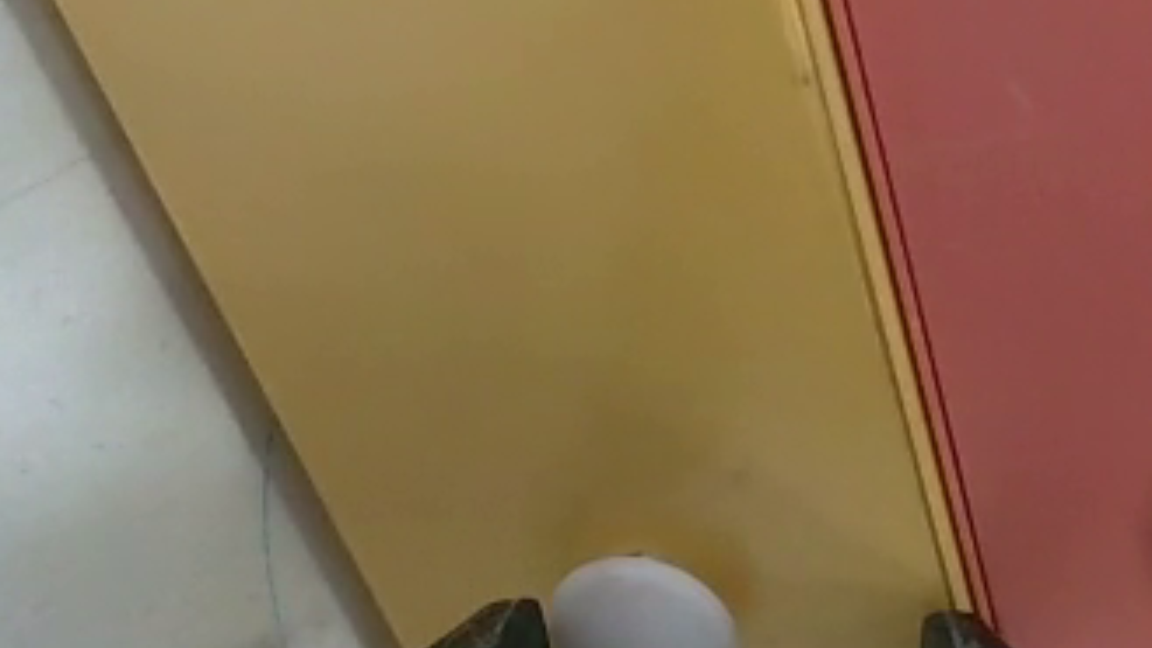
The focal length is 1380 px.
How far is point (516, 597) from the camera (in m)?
0.154
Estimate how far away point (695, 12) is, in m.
0.110
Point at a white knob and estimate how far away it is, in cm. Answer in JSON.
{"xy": [639, 635], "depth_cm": 14.2}
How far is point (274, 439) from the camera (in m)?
0.155
